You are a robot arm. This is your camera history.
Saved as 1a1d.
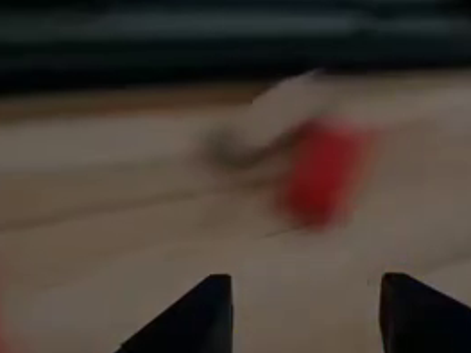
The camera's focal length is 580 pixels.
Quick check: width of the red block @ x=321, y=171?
1.3 inches
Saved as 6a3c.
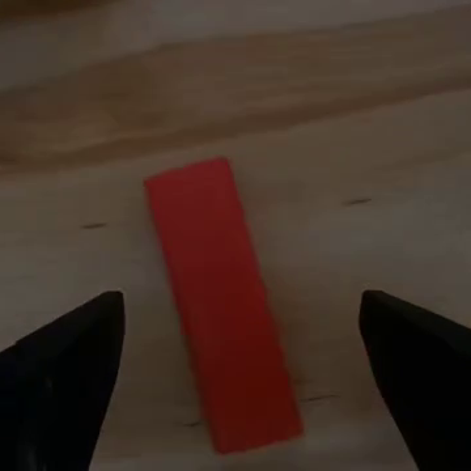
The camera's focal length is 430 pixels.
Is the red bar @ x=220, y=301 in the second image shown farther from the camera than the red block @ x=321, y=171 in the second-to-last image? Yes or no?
no
